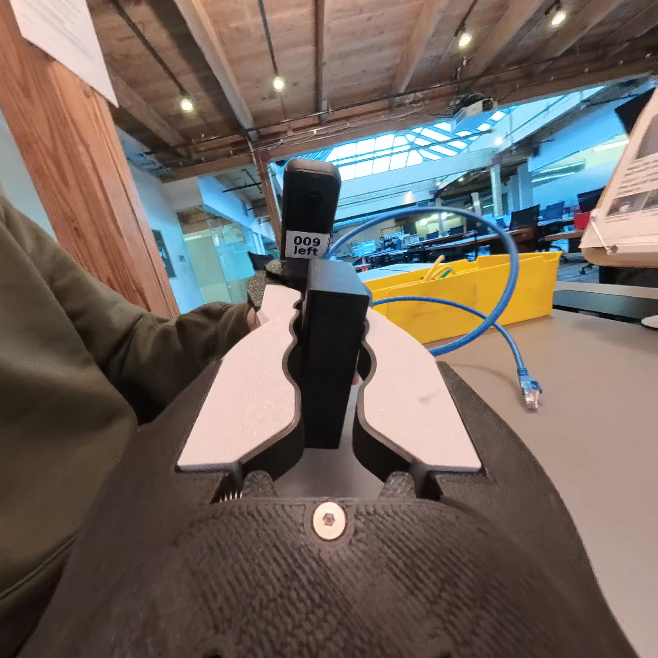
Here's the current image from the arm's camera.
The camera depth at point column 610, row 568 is 12.7 cm.
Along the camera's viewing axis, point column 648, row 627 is 10.8 cm out.
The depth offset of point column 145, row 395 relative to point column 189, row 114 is -363.5 cm.
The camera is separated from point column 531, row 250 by 333.8 cm.
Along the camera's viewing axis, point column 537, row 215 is 337.0 cm out.
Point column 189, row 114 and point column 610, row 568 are 548.2 cm apart.
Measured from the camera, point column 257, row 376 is 8.7 cm away.
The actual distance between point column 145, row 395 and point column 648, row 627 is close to 45.0 cm.
